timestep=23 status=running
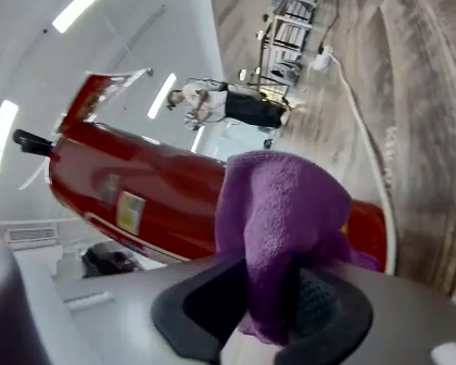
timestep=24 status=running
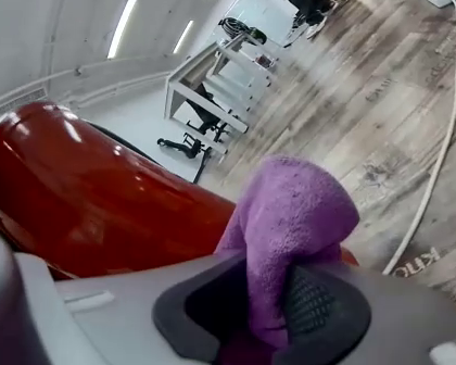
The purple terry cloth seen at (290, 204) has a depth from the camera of 8.6 centimeters.
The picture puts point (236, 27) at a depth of 199.2 centimeters.
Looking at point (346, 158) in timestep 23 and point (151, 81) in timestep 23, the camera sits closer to point (346, 158) in timestep 23.
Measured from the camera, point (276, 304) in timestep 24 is 8.4 centimeters away.
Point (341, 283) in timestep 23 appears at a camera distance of 5.0 centimeters.
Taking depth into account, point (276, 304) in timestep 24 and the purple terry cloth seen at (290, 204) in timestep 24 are 6.2 centimeters apart.
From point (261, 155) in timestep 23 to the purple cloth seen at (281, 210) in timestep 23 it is 3.5 centimeters.
